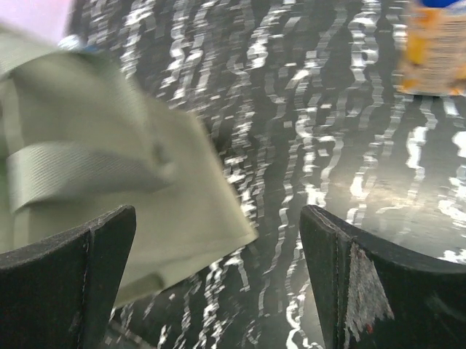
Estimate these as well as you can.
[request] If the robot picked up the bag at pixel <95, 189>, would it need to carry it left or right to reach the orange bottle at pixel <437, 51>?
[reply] right
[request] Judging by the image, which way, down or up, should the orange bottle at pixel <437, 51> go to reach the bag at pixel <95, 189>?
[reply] down
